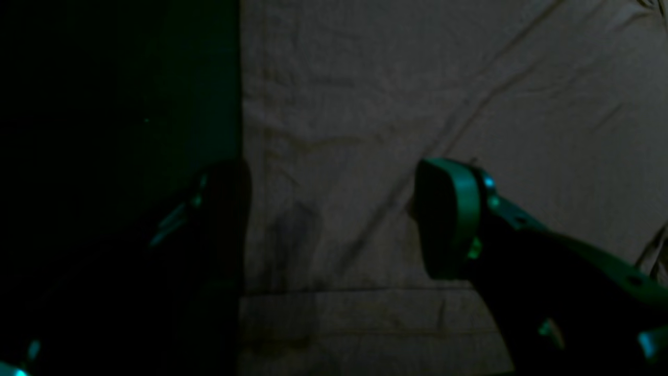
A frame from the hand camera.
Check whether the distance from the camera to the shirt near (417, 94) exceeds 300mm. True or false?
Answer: False.
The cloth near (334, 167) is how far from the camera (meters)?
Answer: 0.201m.
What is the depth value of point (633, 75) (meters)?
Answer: 0.273m.
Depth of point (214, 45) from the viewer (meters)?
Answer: 0.178m.
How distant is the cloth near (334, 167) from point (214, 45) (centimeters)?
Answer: 10.8cm.
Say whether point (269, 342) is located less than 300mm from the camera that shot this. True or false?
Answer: True.
